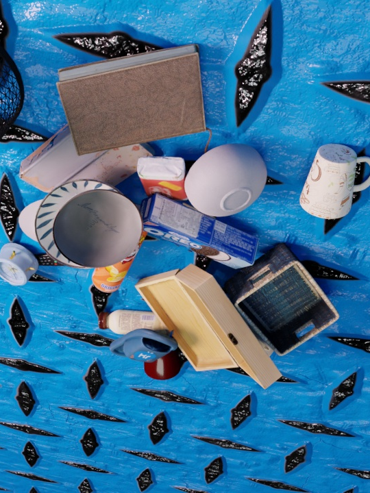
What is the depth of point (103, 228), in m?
1.035
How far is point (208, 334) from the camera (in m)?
1.209
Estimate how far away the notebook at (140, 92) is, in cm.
96.9
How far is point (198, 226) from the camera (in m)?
1.095
